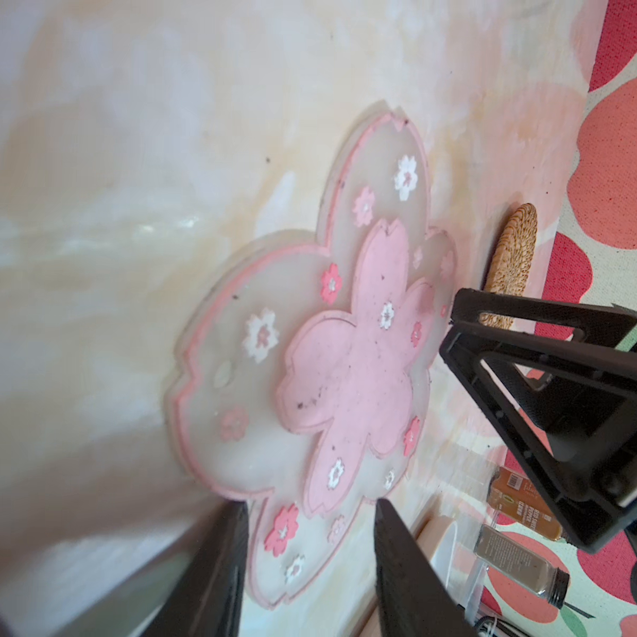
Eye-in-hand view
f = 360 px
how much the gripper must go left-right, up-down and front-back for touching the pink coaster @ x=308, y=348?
0.001 meters to the left, 0.034 meters up, 0.024 meters forward

